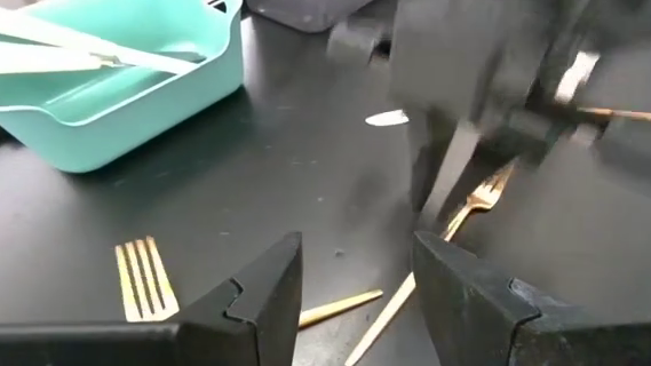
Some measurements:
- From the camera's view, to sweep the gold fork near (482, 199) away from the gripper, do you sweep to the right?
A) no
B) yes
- B) yes
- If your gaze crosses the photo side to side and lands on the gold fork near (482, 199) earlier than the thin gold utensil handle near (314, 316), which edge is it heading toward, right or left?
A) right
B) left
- B) left
